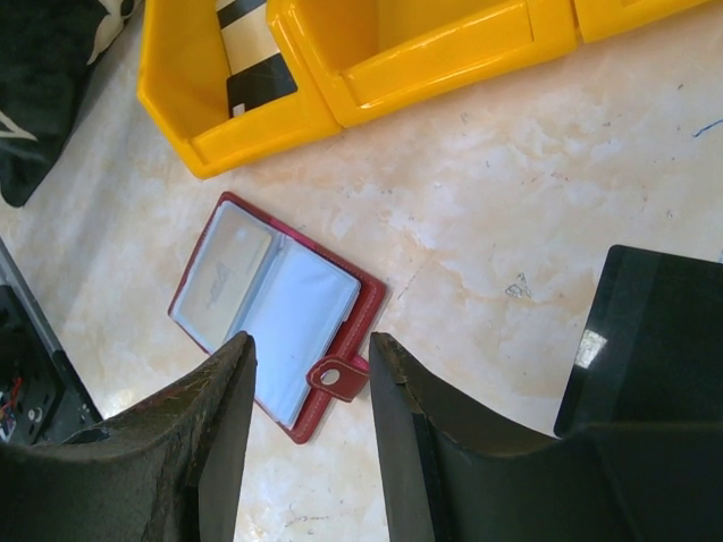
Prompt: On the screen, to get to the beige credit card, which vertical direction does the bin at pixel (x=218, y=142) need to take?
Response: down

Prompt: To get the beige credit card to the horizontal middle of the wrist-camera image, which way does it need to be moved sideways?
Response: right

